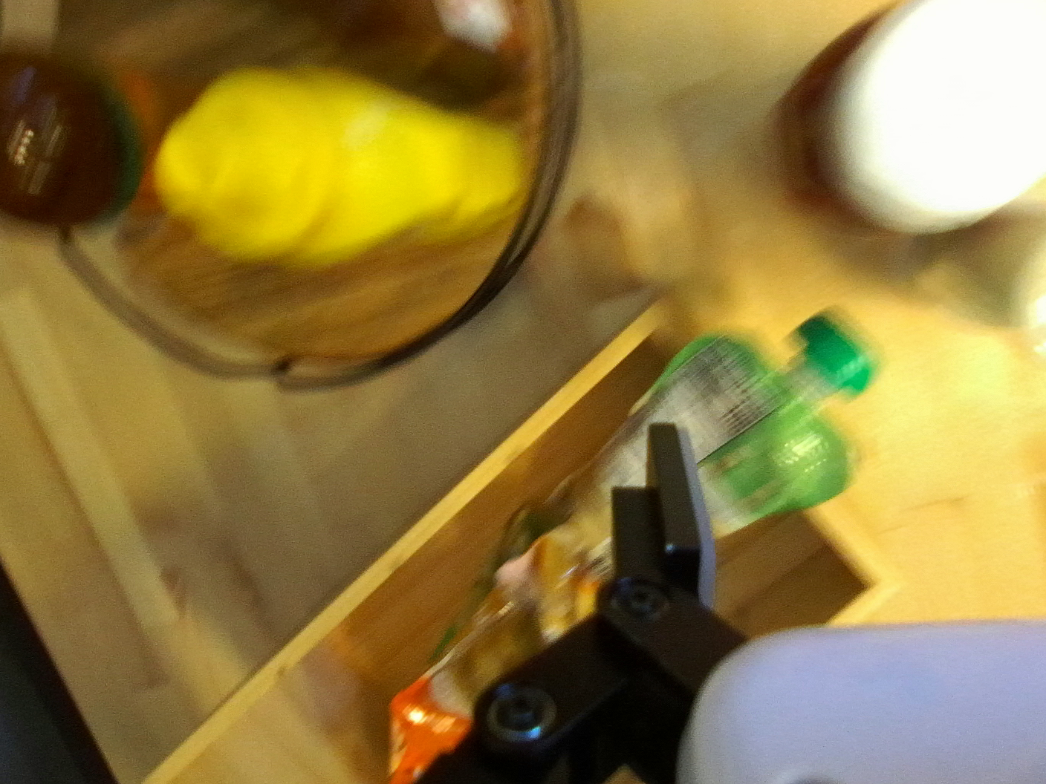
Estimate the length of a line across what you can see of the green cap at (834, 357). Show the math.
Real size: about 3.1 cm
Endpoints: (801, 324), (865, 387)
Size in pixels = sqrt((865 - 801)^2 + (387 - 324)^2) = 90 px
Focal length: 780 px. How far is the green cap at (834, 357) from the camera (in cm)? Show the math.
Depth = focal length * real size / size in pixels = 780 * 3.1 / 90 = 26.9 cm
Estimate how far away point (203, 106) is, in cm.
19.3
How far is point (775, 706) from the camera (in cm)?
7.3
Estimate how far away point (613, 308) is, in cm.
35.8
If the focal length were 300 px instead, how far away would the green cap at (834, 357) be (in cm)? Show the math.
Depth = focal length * real size / size in pixels = 300 * 3.1 / 90 = 10.3 cm
